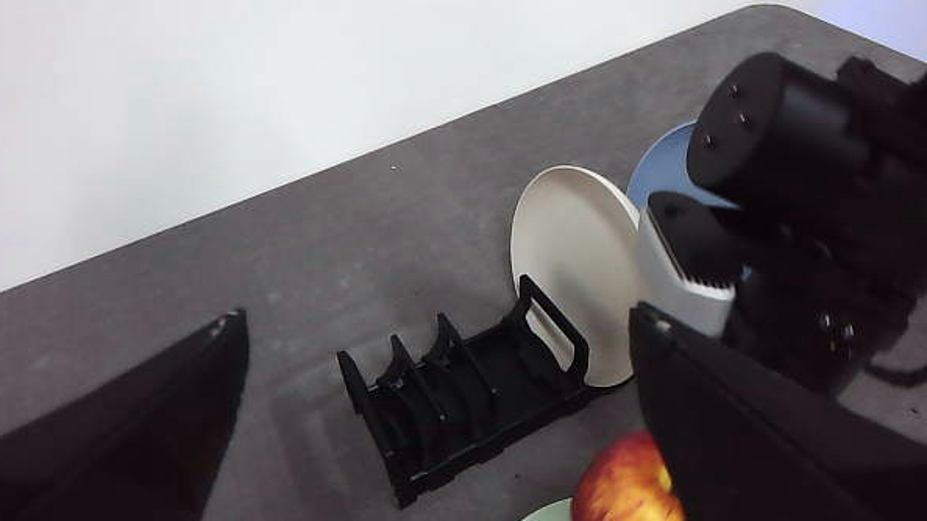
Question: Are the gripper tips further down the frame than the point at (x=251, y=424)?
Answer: No

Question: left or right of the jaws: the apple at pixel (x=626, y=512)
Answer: Right

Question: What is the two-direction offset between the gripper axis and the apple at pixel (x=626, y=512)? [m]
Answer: Right 0.097m, then down 0.215m

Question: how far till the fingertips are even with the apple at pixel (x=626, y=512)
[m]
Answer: 0.171m

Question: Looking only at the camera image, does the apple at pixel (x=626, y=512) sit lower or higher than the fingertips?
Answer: Lower

